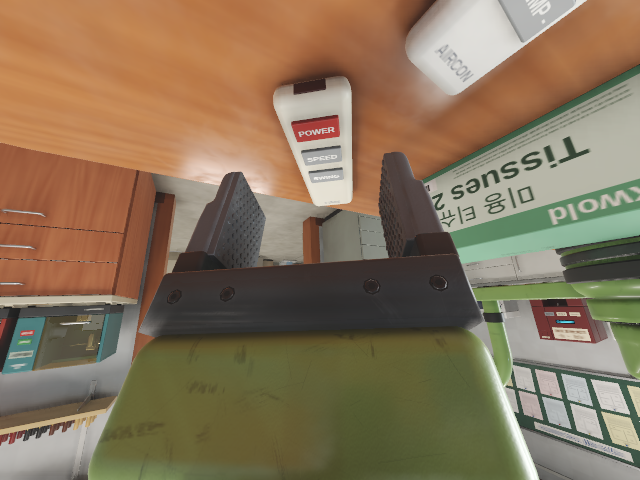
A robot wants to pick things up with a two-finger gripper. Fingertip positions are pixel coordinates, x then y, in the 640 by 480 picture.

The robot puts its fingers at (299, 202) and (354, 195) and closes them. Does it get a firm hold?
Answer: No

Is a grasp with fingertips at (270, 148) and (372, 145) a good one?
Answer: Yes

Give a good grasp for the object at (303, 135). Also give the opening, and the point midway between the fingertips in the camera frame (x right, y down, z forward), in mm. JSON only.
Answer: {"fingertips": [[288, 162], [362, 153]], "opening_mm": 70, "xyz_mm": [5, -77, 210]}

